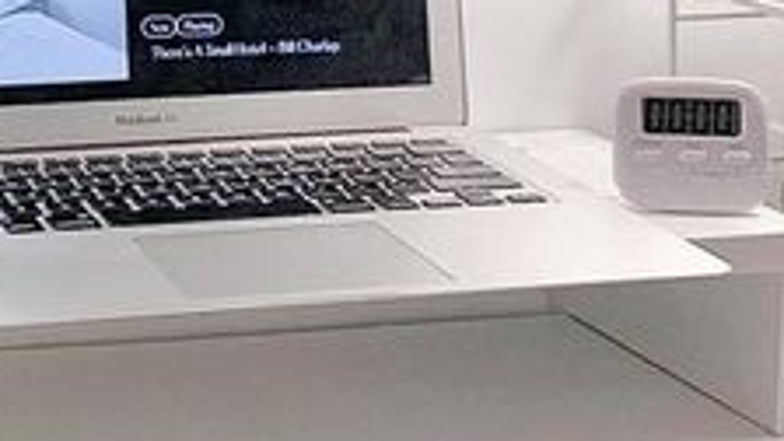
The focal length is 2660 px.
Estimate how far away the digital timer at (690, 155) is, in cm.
141.2
